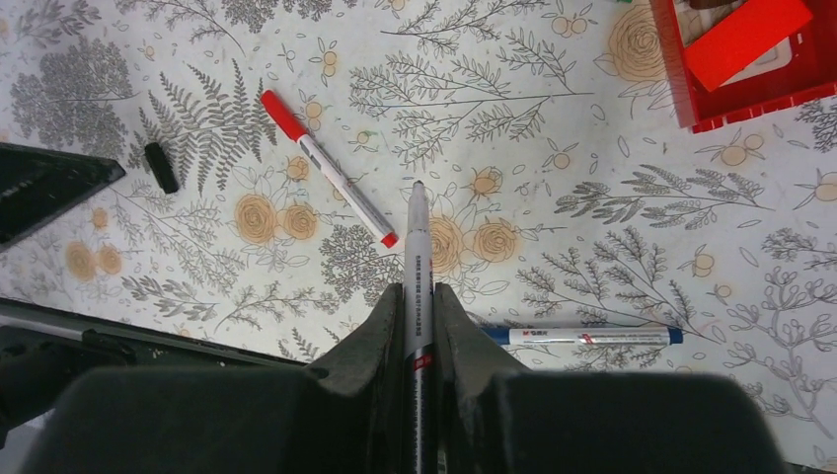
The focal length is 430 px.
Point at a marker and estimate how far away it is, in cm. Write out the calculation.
Pixel: (382, 231)
Edge pixels: (264, 94), (393, 244)
Size in pixels = √((393 - 264)² + (244 - 94)²) = 198 px
True size ≈ 14.1 cm
Distance = focal length × true size / size in pixels = 430 × 14.1 / 198 = 30.6 cm
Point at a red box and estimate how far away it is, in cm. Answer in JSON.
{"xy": [710, 109], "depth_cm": 22.2}
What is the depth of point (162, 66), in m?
0.336
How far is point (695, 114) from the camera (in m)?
0.205
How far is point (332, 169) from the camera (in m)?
0.296
